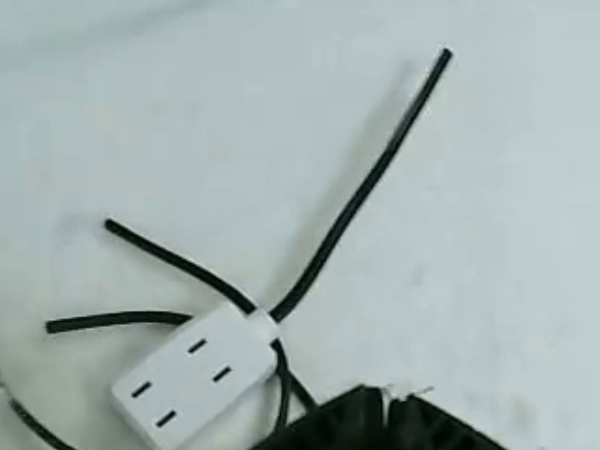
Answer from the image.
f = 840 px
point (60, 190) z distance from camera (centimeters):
32
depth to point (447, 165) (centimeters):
34
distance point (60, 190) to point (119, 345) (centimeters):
6
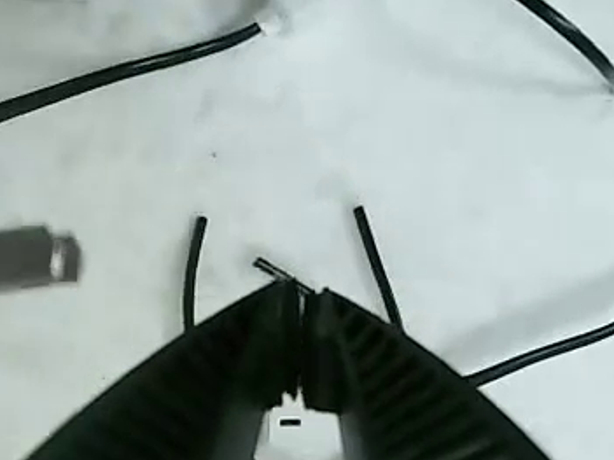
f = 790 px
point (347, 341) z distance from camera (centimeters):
11
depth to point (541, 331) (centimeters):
31
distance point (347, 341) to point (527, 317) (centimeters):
21
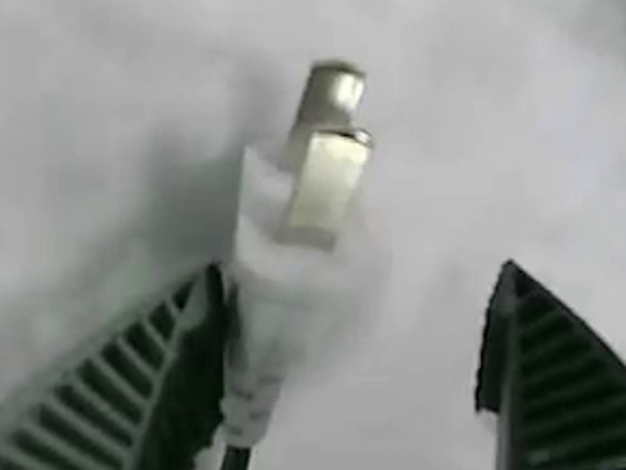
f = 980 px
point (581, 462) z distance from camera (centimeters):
9
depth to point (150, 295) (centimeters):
11
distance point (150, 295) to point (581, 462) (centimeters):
5
